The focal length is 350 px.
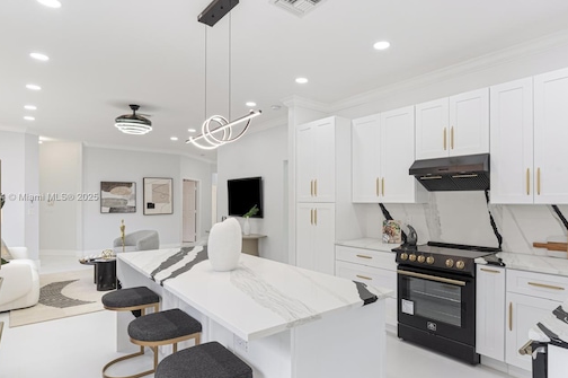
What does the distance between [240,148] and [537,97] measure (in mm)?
5172

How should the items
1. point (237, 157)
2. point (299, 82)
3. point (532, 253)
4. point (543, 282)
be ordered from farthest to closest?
point (237, 157), point (299, 82), point (532, 253), point (543, 282)

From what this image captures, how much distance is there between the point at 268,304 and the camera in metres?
1.66

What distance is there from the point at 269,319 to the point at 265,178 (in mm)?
4873

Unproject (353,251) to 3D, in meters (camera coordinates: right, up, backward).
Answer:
(0.78, -0.70, -3.85)

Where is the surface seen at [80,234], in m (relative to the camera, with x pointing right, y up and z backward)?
(-4.79, -1.08, -8.75)

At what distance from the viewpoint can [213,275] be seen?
7.45 ft

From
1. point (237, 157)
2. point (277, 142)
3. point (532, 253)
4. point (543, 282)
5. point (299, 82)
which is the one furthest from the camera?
point (237, 157)

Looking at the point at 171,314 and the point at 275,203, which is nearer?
the point at 171,314

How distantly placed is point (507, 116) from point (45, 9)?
12.0ft

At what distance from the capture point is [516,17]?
8.29 ft

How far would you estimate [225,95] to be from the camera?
15.6 ft

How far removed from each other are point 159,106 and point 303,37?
3082mm

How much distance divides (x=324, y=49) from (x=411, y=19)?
2.77 ft

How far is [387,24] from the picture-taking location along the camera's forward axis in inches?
107

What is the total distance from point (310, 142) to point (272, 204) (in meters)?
1.91

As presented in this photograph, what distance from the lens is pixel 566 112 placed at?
8.17 ft

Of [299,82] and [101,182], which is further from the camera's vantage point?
[101,182]

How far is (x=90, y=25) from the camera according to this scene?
9.61 feet

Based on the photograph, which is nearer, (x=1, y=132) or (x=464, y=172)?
(x=464, y=172)

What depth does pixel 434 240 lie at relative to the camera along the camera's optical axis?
3629mm

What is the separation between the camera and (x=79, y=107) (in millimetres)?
5525

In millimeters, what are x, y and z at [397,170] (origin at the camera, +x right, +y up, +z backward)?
(1221, 193, -3667)
